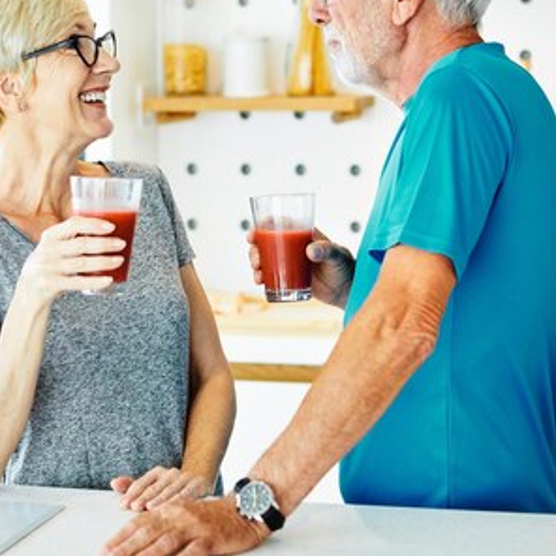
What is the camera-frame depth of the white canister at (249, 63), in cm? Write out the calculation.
Edges: (246, 36), (246, 98)
Actual size across the line of sight ≈ 15.9 cm
Apparent size = 98 - 36 = 62 px
Focal length ≈ 1550 px
Distance from the camera = focal length · actual size / apparent size = 1550 · 15.9 / 62 = 397.5 cm
